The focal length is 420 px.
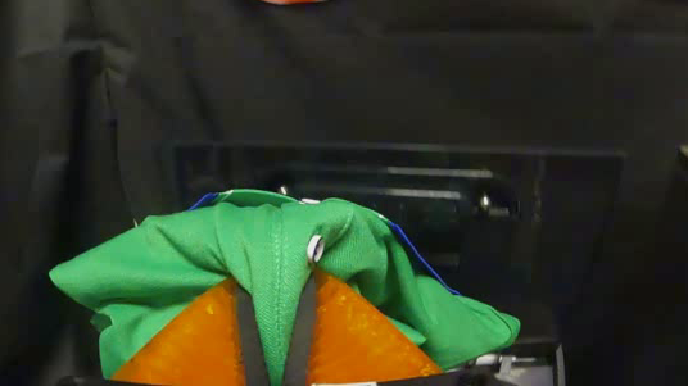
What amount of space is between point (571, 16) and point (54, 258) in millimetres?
1106

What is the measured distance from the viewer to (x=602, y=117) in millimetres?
578

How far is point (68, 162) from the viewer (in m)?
0.728

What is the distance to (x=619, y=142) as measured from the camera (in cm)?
58.7

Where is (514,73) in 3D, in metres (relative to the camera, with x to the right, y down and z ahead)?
(0.270, -0.195, 0.592)

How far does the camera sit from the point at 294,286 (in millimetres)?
126

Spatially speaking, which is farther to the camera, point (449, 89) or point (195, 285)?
point (449, 89)

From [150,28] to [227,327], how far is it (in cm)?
83.7

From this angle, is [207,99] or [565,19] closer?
[565,19]

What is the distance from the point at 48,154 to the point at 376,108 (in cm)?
64.8

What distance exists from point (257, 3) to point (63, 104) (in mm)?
455

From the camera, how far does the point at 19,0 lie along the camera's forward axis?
0.523 meters

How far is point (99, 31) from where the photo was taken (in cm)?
70.0

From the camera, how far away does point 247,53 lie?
2.390 feet

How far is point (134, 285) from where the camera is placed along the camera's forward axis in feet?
0.443

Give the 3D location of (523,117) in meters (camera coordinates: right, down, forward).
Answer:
(0.290, -0.123, 0.623)

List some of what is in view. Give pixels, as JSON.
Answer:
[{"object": "green garment", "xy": [279, 255]}]

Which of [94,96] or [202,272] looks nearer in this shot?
[202,272]
